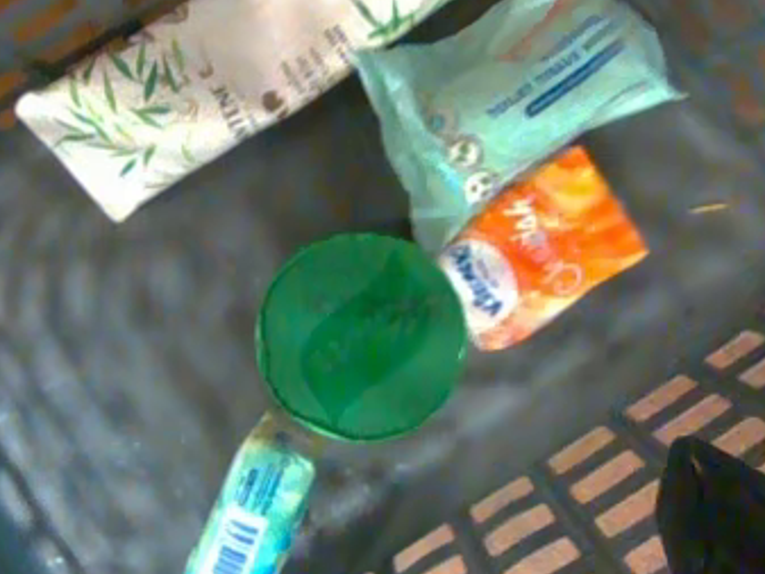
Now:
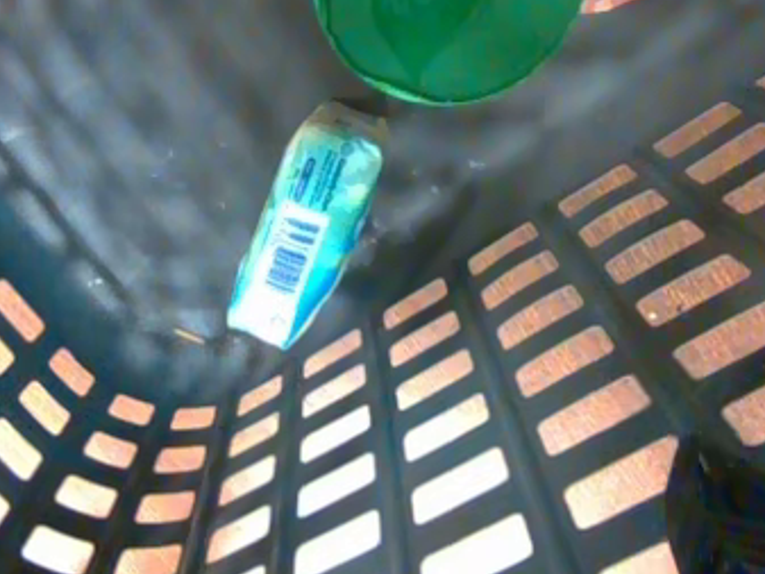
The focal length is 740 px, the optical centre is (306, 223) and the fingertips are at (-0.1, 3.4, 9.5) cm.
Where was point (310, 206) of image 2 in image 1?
[252, 510]
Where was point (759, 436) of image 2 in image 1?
out of view
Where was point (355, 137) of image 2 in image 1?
[292, 452]
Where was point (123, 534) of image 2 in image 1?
out of view
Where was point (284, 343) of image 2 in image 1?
out of view
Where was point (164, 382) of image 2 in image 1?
out of view
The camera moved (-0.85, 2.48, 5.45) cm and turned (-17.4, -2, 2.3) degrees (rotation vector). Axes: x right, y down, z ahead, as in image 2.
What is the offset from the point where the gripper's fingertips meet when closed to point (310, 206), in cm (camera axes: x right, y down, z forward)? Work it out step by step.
Match in image 1: (252, 510)
Lens distortion: small
Without the rotation = (252, 510) rotated by (17.4, 2, -2.3) degrees = (287, 273)
Disparity in y = 273 - 206 = 67 px
Pixels from centre = 273 - 223 = 50 px
Depth = (focal length * move down - pixels from centre * move ahead) / disparity = (740 * 2.48 - 50 * 5.45) / 67 = (1835.2 - 272.5) / 67 = 1562.7 / 67 = 23.3 cm
Right of the camera = (x - centre x) * depth / focal length = (310 - 306) * 23.3 / 740 = 0.1 cm
Down from the camera = (y - centre y) * depth / focal length = (206 - 223) * 23.3 / 740 = -0.5 cm
Offset = (right, down, depth) - fingertips = (0.1, -0.5, 23.3) - (-0.1, 3.4, 9.5) = (0.2, -3.9, 13.8) cm
Would closing now pinch that exact spot? no
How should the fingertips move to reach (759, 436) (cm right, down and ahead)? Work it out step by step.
Match in image 1: out of view, so can't triangulate
Estimated depth ~ 14.1 cm
Right of the camera = (x - centre x) * depth / focal length = (759 - 306) * 14.1 / 740 = 8.6 cm
Down from the camera = (y - centre y) * depth / focal length = (436 - 223) * 14.1 / 740 = 4.1 cm
Offset = (right, down, depth) - fingertips = (8.6, 4.1, 14.1) - (-0.1, 3.4, 9.5) = (8.7, 0.7, 4.6) cm
Would closing now pinch that exact spot? no
